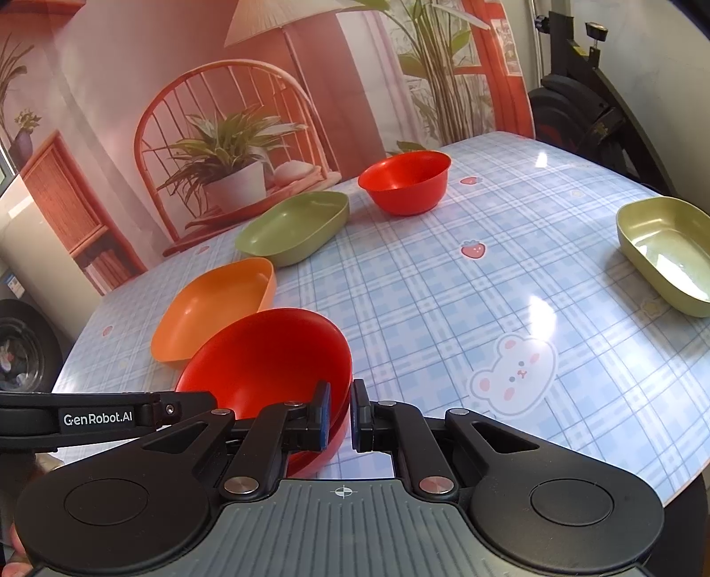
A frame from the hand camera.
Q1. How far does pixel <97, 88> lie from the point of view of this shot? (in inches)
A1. 17.3 inches.

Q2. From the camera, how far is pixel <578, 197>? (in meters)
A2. 0.300 meters.

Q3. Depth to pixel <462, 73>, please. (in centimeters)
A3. 55.1 centimeters.

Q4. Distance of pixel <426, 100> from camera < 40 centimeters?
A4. No.

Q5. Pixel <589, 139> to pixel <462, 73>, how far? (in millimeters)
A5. 328 millimeters.

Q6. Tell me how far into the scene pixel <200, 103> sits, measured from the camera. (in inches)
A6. 21.0 inches.

